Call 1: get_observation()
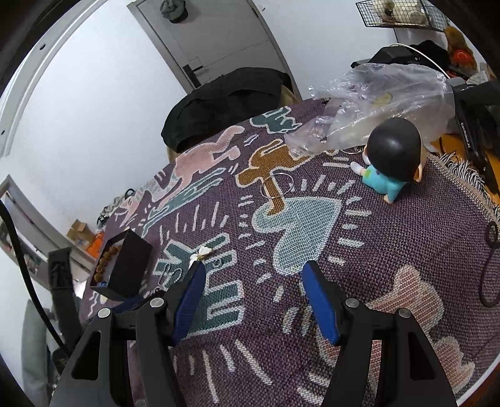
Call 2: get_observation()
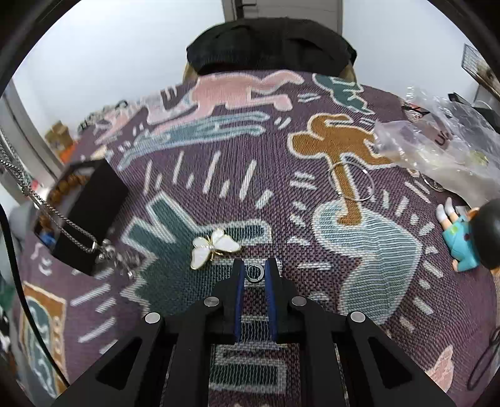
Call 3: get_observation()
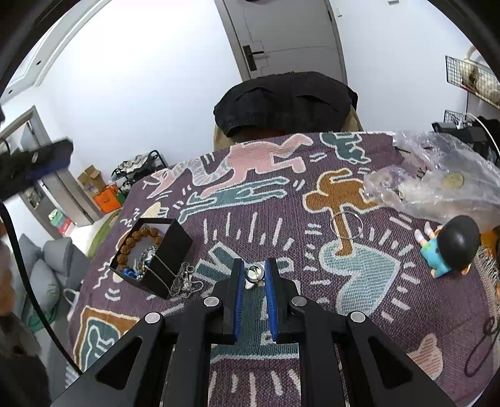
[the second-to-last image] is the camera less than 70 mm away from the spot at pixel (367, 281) No
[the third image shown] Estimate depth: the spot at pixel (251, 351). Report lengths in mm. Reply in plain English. Looks like 177 mm.
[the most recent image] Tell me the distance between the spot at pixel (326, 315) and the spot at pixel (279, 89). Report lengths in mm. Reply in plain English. approx 661 mm
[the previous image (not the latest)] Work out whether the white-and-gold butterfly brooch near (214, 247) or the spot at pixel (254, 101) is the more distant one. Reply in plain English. The spot at pixel (254, 101) is farther.
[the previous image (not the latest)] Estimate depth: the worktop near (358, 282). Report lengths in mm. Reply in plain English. Looks like 124 mm.
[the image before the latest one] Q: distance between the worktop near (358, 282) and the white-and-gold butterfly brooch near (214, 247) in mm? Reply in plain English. Close to 116 mm.
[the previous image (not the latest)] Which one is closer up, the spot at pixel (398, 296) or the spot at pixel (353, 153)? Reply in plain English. The closer one is the spot at pixel (398, 296).
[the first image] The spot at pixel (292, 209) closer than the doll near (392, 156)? No
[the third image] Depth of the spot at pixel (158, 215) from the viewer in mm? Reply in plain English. I'd estimate 410 mm.
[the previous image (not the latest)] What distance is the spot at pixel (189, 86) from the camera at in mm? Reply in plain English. 302 mm, roughly.
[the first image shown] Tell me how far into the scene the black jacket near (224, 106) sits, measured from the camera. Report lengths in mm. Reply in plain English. Maybe 577 mm.
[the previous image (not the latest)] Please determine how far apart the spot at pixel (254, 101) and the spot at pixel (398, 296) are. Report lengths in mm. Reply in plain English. It's about 329 mm.
